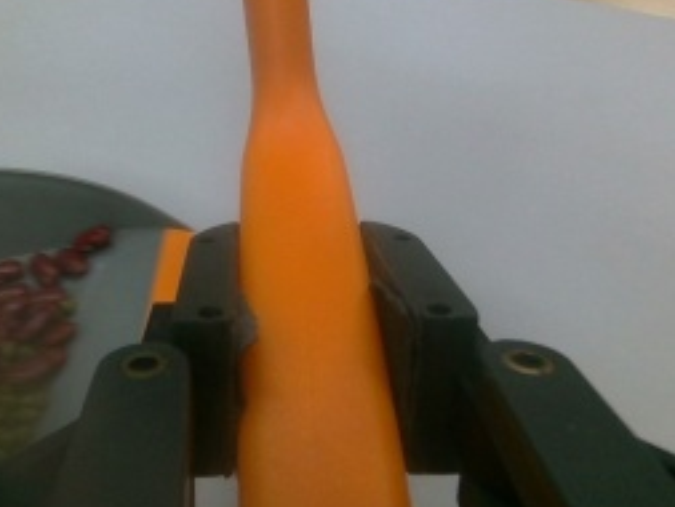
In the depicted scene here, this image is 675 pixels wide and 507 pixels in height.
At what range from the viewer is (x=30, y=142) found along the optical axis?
0.22 meters

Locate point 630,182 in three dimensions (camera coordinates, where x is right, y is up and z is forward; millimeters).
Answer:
(108, 27, 235)

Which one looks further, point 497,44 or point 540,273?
point 497,44

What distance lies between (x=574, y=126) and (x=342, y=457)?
224 millimetres

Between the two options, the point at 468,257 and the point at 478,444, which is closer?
the point at 478,444

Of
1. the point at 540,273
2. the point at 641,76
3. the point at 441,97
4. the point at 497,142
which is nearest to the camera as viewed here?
the point at 540,273

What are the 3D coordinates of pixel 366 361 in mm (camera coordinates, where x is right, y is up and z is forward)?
(4, -15, 85)

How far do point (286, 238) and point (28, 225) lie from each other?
125 mm

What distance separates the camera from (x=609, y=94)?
279 mm

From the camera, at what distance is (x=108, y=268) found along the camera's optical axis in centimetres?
17.9

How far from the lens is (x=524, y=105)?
0.877 ft

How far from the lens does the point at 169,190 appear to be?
0.683 feet

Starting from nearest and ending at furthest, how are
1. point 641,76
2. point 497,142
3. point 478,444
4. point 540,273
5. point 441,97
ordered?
point 478,444
point 540,273
point 497,142
point 441,97
point 641,76

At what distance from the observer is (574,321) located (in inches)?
7.27

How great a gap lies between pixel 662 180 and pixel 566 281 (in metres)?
0.07

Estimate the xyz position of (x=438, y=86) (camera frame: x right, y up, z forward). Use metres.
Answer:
(0.045, 0.076, 0.273)

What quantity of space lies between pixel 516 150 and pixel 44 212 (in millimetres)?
181

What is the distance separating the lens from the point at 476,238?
20.5 cm

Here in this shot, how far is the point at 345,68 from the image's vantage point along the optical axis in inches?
11.04

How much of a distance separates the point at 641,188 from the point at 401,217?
9.3cm

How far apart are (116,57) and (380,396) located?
9.96 inches

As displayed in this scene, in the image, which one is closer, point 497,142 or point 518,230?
point 518,230

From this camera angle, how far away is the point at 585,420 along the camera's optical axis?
0.210 ft
